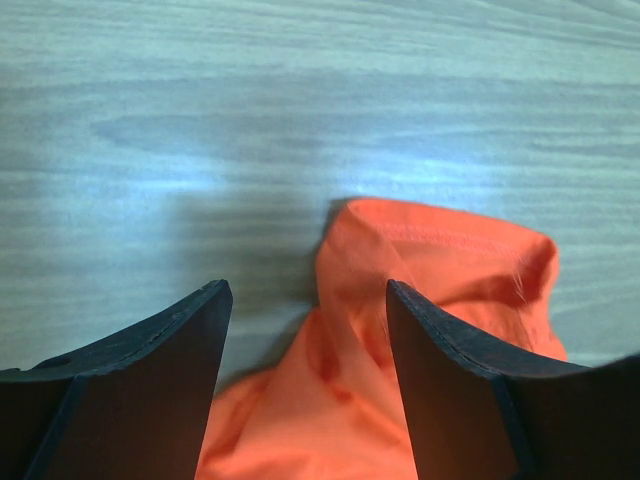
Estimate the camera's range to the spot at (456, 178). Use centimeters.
About 17.8 cm.
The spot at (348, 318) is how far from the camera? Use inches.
About 6.7 in.
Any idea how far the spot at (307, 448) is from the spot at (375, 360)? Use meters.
About 0.050 m.
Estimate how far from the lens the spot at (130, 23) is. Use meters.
About 0.144 m.
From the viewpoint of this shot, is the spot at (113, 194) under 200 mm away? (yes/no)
Yes.
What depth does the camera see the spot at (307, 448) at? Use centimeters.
About 17.4 cm.
